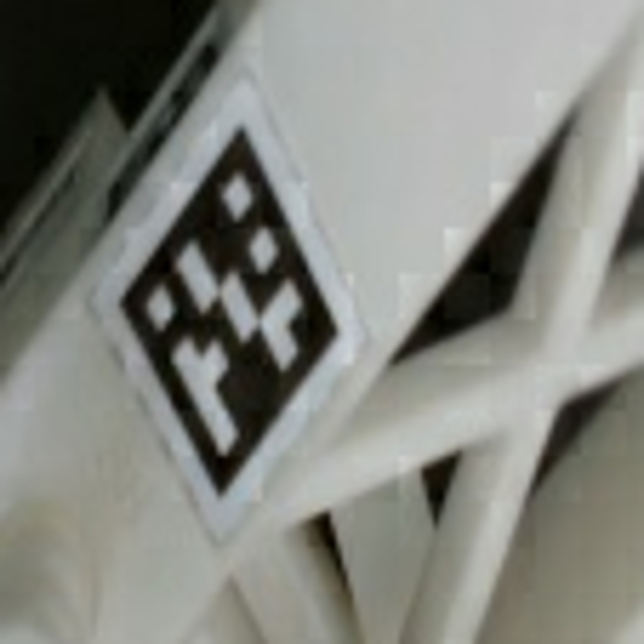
Estimate the true distance between the surface at (504,242) and the surface at (589,367).
(A) 21.4 cm (B) 9.9 cm
B
In three-dimensional space, how far apart are the surface at (259,293) and the surface at (641,589)?
(A) 5.9 cm (B) 3.0 cm (C) 1.6 cm
A
Less than 26 cm between the lens and the surface at (230,521)?
(A) Yes (B) No
A
